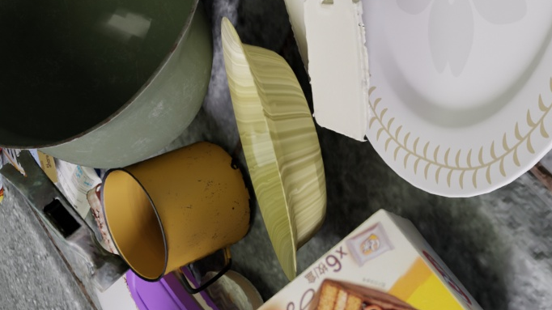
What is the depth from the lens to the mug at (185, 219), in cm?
63.5
